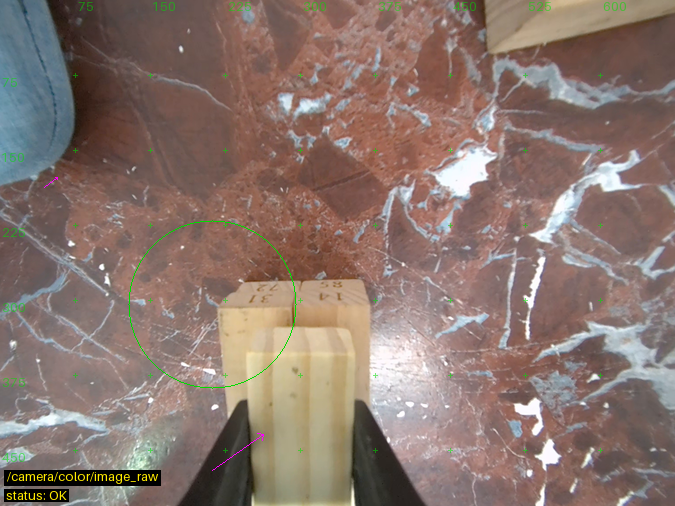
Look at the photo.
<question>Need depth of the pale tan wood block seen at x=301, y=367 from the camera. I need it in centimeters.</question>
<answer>7.9 centimeters, roughly.</answer>
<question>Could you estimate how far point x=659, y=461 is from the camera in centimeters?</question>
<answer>The camera is 14.7 centimeters from point x=659, y=461.</answer>
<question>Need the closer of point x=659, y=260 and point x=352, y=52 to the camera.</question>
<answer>It's point x=352, y=52.</answer>
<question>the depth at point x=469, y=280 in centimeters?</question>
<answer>12.7 centimeters from the camera.</answer>
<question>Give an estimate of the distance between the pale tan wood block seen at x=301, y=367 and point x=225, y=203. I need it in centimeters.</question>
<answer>Straight line: 7.0 centimeters.</answer>
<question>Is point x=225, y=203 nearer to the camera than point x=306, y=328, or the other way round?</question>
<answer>Point x=306, y=328.</answer>
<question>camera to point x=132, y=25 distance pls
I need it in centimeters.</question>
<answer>It's roughly 10.1 centimeters from the lens.</answer>
